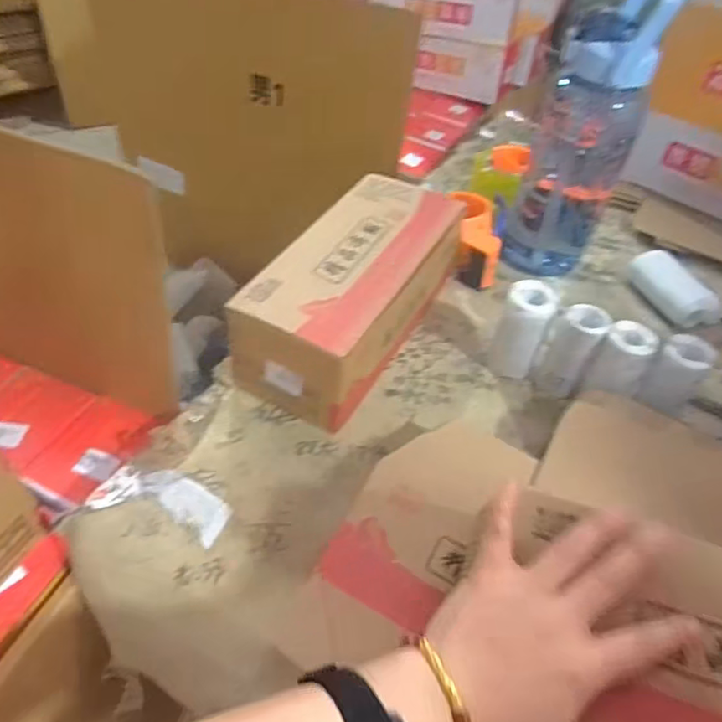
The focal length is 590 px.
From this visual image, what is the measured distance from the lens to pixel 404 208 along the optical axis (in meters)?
0.70

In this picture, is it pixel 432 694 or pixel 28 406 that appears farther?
pixel 28 406

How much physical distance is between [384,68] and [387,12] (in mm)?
85

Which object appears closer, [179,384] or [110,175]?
[110,175]

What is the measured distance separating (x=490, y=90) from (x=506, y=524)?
1.33m

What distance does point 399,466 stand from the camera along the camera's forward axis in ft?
1.75

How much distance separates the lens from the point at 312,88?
1.13m

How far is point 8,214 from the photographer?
1.836ft

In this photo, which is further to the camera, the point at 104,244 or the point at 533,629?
the point at 104,244

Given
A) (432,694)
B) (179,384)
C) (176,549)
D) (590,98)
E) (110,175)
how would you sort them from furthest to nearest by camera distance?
(179,384), (590,98), (110,175), (176,549), (432,694)

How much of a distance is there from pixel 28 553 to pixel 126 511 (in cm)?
11.3

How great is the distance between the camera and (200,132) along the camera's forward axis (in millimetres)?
1167

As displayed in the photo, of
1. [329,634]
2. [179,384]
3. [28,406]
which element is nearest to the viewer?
[329,634]

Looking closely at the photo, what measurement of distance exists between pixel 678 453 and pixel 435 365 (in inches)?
10.08

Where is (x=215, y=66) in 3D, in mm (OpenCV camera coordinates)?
(-278, -554, 1135)

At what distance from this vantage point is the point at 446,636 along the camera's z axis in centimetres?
31.7

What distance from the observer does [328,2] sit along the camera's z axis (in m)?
1.07

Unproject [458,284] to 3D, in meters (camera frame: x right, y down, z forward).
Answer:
(0.129, -0.101, 0.813)

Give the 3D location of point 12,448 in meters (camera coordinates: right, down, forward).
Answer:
(-0.374, 0.094, 0.606)

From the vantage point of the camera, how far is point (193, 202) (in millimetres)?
1195

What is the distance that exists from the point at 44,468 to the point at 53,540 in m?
0.09

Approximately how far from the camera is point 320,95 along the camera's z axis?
112.6cm

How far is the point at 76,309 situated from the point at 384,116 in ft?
2.33
